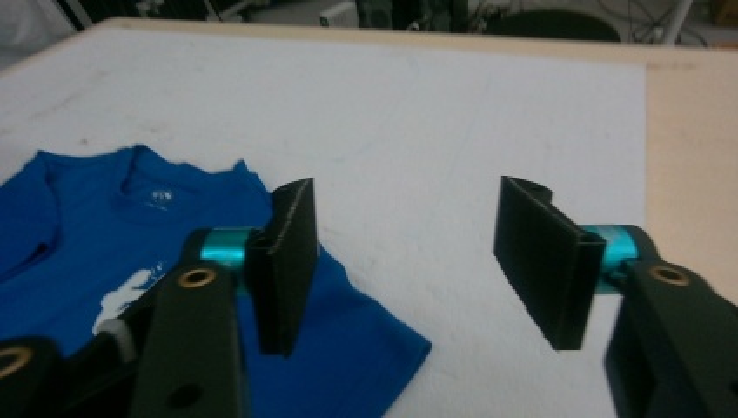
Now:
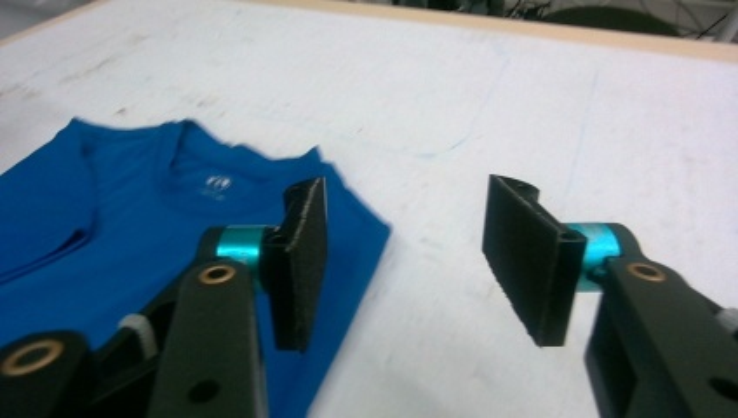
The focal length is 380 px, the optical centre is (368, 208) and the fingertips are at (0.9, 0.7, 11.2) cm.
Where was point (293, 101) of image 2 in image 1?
[232, 122]
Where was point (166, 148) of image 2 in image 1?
[119, 170]
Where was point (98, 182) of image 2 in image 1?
[61, 202]
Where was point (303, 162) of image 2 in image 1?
[236, 174]
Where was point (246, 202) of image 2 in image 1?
[184, 212]
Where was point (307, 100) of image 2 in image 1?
[243, 119]
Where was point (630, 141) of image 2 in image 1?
[507, 135]
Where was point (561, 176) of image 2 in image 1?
[444, 168]
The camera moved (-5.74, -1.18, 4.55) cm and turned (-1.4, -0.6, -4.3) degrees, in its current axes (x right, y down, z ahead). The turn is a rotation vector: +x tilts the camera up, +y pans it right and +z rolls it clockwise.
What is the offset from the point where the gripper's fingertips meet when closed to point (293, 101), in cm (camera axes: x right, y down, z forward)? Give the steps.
Same point in image 1: (232, 122)
Lens distortion: small
Corrected for the turn = (232, 122) rotated by (1.4, 0.6, 4.3) degrees = (243, 103)
Parallax in x = 243 - 293 = -50 px
Pixels from centre = 243 - 368 = -125 px
Depth = (focal length * move right - pixels from centre * move ahead) / parallax = (380 * (-5.74) - (-125) * 4.55) / (-50) = (-2181.2 - (-568.75)) / (-50) = -1612.45 / (-50) = 32.2 cm
Right of the camera = (x - centre x) * depth / focal length = (293 - 368) * 32.2 / 380 = -6.4 cm
Down from the camera = (y - centre y) * depth / focal length = (101 - 208) * 32.2 / 380 = -9.1 cm
Offset = (right, down, depth) - fingertips = (-6.4, -9.1, 32.2) - (0.9, 0.7, 11.2) = (-7.3, -9.8, 21.0) cm
Between the fingers? no
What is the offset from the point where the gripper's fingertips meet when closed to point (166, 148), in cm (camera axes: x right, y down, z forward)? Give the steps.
Same point in image 1: (119, 170)
Lens distortion: small
Corrected for the turn = (119, 170) rotated by (1.4, 0.6, 4.3) degrees = (128, 143)
Parallax in x = 128 - 166 = -38 px
Pixels from centre = 128 - 368 = -240 px
Depth = (focal length * move right - pixels from centre * move ahead) / parallax = (380 * (-5.74) - (-240) * 4.55) / (-38) = (-2181.2 - (-1092)) / (-38) = -1089.2 / (-38) = 28.7 cm
Right of the camera = (x - centre x) * depth / focal length = (166 - 368) * 28.7 / 380 = -15.3 cm
Down from the camera = (y - centre y) * depth / focal length = (148 - 208) * 28.7 / 380 = -4.5 cm
Offset = (right, down, depth) - fingertips = (-15.3, -4.5, 28.7) - (0.9, 0.7, 11.2) = (-16.2, -5.2, 17.5) cm
Between the fingers? no
